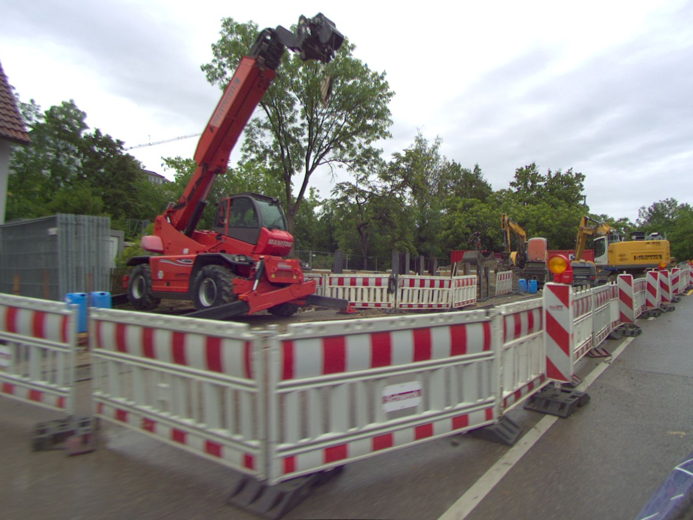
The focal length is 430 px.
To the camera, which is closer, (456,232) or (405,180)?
(405,180)

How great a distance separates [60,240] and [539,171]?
174ft

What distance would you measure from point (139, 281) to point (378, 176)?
25843mm

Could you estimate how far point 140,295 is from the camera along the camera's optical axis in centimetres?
1121

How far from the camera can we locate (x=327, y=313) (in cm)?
1155

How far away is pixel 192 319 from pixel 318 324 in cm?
272

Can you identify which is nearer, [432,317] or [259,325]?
[259,325]

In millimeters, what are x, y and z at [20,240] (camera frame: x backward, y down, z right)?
(-8722, -387, -6645)

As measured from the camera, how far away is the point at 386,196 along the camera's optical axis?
1319 inches

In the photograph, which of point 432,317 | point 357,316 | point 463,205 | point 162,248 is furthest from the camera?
point 463,205

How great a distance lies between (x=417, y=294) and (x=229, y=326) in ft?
20.3

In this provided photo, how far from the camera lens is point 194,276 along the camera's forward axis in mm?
9853

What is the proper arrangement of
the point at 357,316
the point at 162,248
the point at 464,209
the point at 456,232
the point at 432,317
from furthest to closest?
the point at 464,209
the point at 456,232
the point at 432,317
the point at 162,248
the point at 357,316

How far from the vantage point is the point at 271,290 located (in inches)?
371

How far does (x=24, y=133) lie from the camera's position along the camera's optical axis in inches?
436

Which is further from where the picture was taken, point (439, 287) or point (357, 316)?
point (439, 287)

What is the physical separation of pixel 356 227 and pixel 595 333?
29914 mm

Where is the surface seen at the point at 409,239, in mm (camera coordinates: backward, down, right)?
(-32616, -1479, 4800)

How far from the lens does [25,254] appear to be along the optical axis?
866 cm

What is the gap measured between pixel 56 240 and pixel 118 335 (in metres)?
2.12

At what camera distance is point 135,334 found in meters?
7.74

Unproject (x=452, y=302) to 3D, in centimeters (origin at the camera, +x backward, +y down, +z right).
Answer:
(-1373, 130, 337)

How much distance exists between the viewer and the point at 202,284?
30.9 feet
